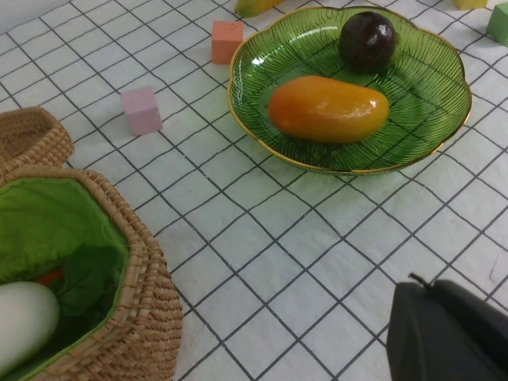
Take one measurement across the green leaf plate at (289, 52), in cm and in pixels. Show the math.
True span ≈ 25.4 cm
Opposite edges: (227, 90), (470, 90)
Apparent span = 470 - 227 = 243 px
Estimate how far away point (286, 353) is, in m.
0.39
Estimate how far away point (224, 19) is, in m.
0.68
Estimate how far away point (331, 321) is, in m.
0.40
